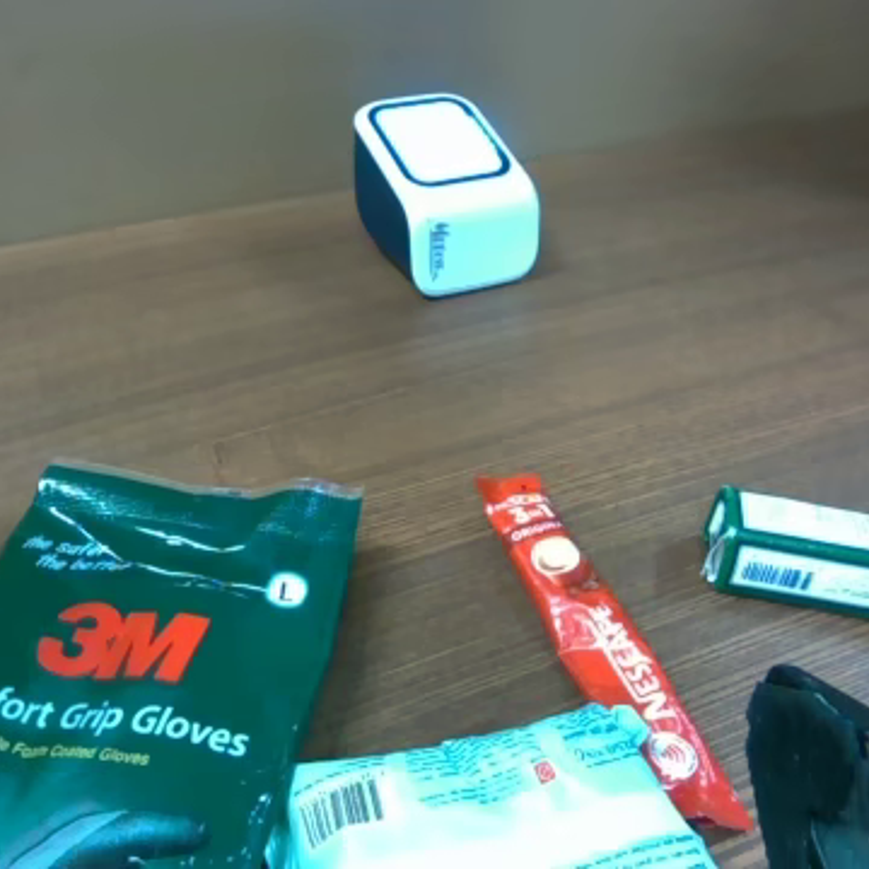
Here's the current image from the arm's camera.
**Question:** Should the jaws be shifted right to match up with the small white box at (440, 182)? True or false?
**Answer:** true

**Question:** L/R offset to the green packet at (136, 648) from the tips?
**Answer:** left by 0.071 metres

**Question:** In gripper-forward terms, how far away is the green packet at (136, 648) from the tips?
**Answer:** 0.133 metres

**Question:** Checking: how far is the green box at (800, 553) from my camera right now?
**Answer:** 0.281 metres

**Question:** Test item: indicate whether the green box at (800, 553) is located left or right of the gripper.
**Answer:** right

